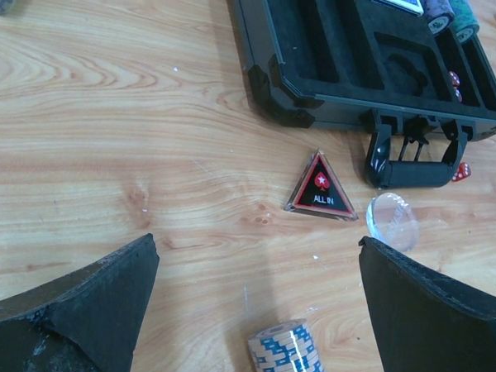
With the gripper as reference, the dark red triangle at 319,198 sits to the right.
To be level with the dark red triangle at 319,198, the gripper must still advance 107 millimeters.
